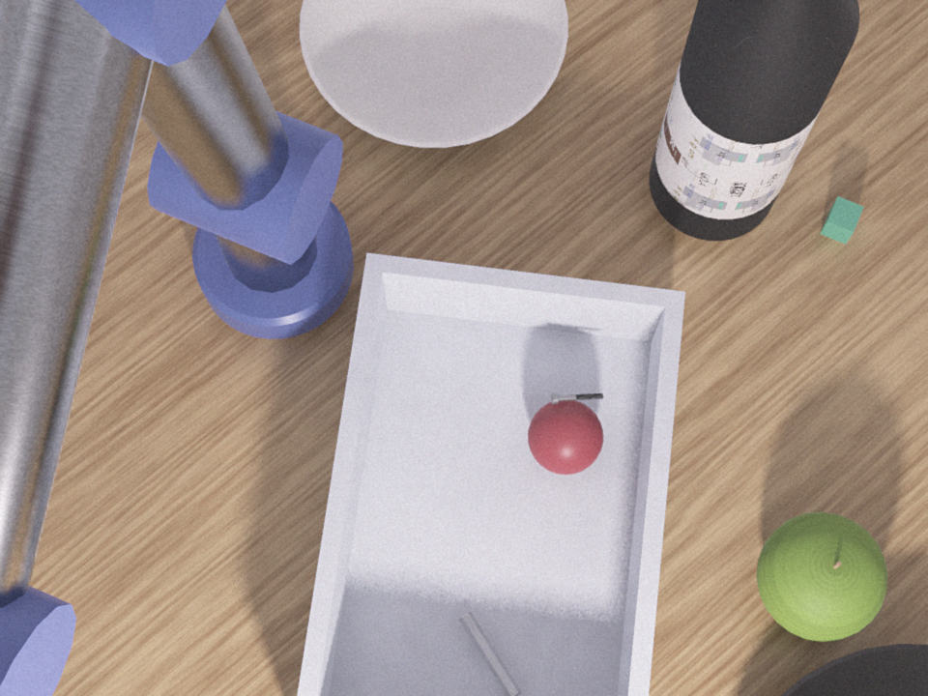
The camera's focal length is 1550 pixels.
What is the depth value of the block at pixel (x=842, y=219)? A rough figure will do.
104cm
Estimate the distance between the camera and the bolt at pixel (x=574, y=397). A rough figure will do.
98cm
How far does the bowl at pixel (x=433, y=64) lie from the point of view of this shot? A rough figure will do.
109cm
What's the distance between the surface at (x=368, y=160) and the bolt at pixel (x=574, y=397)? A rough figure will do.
23cm
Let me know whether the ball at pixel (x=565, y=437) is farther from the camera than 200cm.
No
